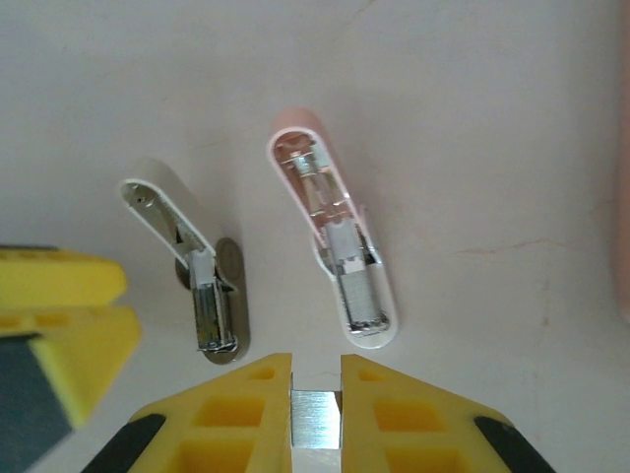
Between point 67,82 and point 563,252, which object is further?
point 67,82

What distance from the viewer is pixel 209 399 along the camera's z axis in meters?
0.070

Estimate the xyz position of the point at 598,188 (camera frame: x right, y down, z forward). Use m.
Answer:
(0.124, -0.021, 0.166)

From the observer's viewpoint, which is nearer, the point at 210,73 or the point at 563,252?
the point at 563,252

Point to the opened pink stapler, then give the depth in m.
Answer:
(336, 236), 0.179 m

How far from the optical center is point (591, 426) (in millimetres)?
155

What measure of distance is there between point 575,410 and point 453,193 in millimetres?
104

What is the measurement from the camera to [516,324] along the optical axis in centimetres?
16.8

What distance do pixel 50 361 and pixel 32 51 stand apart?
299mm

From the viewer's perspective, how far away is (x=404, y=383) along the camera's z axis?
75 mm

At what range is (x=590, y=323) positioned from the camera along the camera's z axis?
160 mm

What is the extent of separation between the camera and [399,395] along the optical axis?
7.1 centimetres

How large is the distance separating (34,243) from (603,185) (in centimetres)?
34.1

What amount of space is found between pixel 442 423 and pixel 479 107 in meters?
0.166

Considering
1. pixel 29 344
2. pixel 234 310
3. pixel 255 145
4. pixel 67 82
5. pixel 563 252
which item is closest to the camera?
pixel 29 344

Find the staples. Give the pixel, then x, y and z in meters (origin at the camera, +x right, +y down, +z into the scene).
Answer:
(315, 418), at (0.001, 0.040, 0.085)

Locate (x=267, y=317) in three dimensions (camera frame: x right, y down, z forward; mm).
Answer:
(-24, 43, 206)

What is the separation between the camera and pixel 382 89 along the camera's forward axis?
8.06 inches

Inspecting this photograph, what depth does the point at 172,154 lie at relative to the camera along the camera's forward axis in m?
0.243
